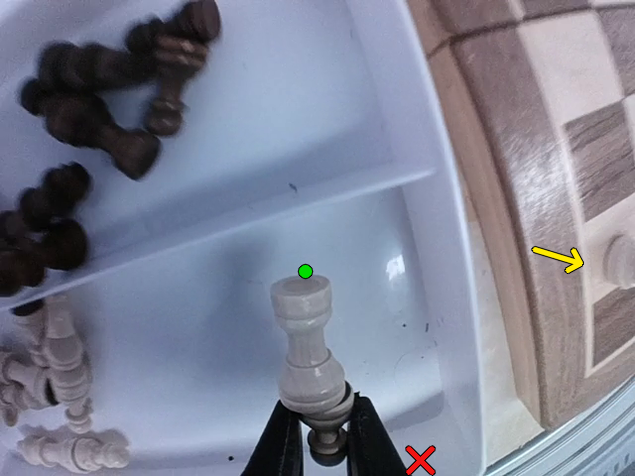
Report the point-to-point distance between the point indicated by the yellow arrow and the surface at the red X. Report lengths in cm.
10.0 cm
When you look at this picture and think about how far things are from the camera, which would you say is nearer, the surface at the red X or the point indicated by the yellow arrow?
The point indicated by the yellow arrow
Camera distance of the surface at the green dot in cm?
10.7 cm
